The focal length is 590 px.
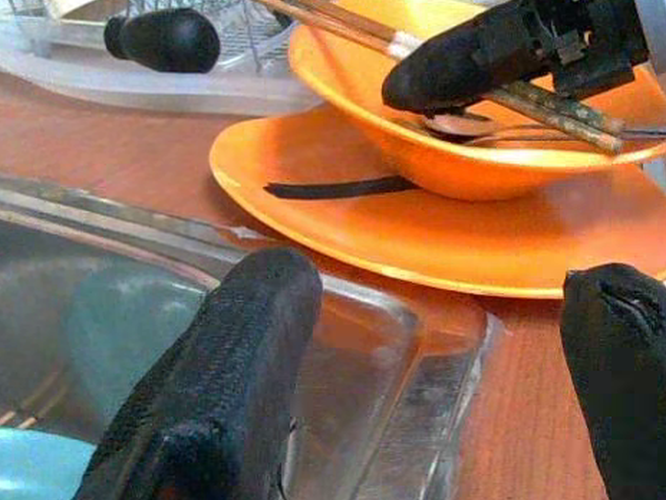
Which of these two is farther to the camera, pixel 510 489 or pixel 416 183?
pixel 416 183

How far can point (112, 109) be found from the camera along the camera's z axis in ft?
1.369

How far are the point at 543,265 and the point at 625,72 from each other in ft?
0.270

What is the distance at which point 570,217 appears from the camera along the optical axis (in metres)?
0.271

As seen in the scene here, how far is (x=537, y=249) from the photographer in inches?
9.75

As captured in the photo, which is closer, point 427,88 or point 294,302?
point 294,302

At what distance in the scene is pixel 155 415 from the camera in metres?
0.063

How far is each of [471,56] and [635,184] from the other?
0.127m

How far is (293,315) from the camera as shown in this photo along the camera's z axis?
0.086m

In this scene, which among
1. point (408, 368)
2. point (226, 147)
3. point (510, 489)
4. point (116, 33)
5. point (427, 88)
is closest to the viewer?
point (510, 489)

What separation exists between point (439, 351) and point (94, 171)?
22.7 cm

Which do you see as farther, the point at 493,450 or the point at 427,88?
the point at 427,88

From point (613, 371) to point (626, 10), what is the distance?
16.8 cm

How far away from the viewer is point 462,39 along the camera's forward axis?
232mm

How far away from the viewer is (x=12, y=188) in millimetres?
303

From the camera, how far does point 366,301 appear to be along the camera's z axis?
0.720ft

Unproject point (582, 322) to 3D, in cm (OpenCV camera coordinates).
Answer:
(4.1, 1.2, 9.1)

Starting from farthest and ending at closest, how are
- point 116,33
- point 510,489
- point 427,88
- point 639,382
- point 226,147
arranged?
point 116,33
point 226,147
point 427,88
point 510,489
point 639,382

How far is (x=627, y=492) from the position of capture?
7.5 centimetres

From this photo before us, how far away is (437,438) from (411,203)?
0.137 meters

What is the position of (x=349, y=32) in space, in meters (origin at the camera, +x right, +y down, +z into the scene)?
(0.008, -0.104, 0.274)

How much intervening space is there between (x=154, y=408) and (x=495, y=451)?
13.0cm

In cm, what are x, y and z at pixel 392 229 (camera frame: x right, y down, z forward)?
(2.7, -0.9, 25.7)
